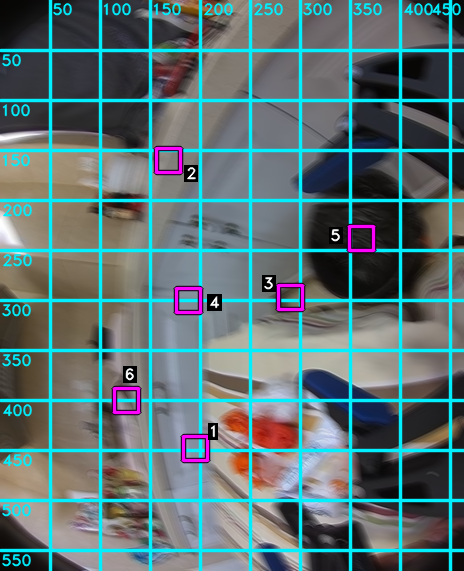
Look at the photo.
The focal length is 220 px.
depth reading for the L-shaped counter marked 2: 0.304 m.
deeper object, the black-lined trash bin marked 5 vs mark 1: Mark 1.
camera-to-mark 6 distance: 0.623 m.
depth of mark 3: 1.123 m.
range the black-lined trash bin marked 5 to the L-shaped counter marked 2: 0.447 m.
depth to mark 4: 0.876 m.
